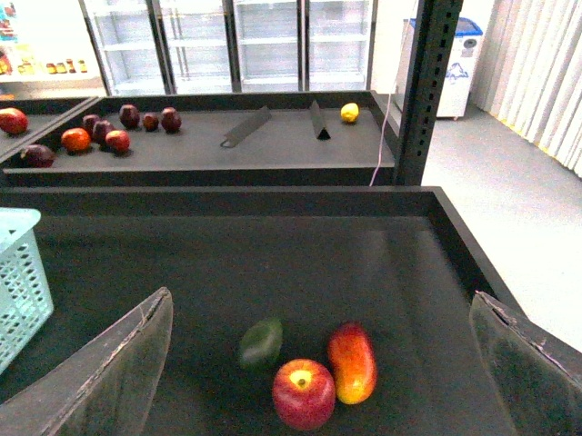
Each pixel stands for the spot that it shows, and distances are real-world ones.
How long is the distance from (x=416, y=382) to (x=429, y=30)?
61.3cm

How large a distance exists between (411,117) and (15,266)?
30.01 inches

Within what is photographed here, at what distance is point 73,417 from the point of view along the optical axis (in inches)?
2.41

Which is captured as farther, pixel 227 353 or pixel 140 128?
pixel 140 128

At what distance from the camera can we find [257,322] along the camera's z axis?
23.24 inches

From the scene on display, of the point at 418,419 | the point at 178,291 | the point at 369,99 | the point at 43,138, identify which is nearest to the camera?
the point at 418,419

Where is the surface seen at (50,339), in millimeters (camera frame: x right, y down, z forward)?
(-385, 187, 573)

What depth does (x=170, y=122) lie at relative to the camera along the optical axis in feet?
4.39

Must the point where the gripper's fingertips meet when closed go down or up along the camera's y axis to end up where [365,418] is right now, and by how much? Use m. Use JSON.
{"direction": "down", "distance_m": 0.227}

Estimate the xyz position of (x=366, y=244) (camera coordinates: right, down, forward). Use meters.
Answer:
(0.162, 0.048, 0.776)

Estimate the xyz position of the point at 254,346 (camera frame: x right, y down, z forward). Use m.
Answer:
(-0.053, 0.176, 0.512)

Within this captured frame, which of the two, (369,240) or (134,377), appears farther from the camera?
(369,240)

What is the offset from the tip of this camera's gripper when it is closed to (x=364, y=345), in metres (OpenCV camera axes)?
(0.095, 0.151, 0.409)

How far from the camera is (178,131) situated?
1.36 metres

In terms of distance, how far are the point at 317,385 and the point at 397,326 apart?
20.2 centimetres

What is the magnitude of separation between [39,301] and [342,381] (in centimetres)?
48.1

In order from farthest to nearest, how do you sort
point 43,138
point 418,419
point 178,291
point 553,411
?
point 43,138 → point 178,291 → point 418,419 → point 553,411

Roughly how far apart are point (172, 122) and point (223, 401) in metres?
1.11

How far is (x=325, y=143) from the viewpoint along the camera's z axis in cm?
122.1

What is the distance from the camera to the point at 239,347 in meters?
0.52

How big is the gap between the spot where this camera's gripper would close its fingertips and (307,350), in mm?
473

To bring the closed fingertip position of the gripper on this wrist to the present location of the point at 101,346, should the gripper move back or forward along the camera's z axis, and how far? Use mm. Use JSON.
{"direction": "back", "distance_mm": 26}

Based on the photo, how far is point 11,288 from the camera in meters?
0.51

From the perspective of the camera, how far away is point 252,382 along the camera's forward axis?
50.0cm

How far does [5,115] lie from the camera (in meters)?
1.35

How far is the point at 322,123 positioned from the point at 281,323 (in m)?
0.87

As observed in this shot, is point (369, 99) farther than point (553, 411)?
Yes
